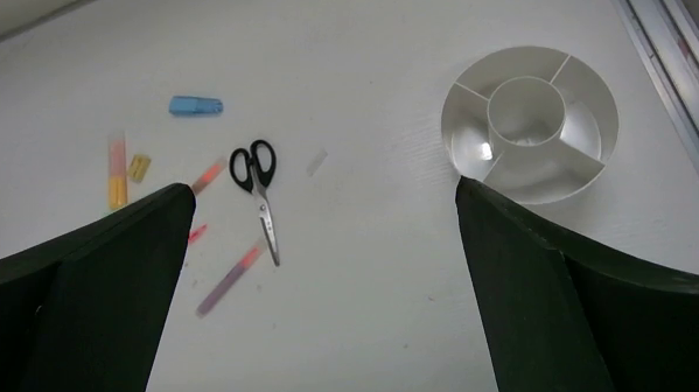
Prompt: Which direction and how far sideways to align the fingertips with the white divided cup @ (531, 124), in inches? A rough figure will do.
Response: Measured left/right from the fingertips, the white divided cup @ (531, 124) sits 7 inches to the right.

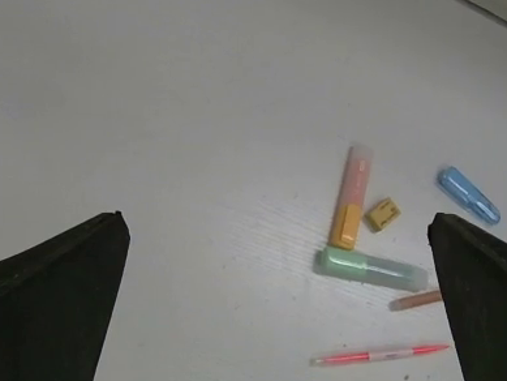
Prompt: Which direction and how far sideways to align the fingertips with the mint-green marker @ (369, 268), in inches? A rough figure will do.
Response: Measured left/right from the fingertips, the mint-green marker @ (369, 268) sits 3 inches to the right.

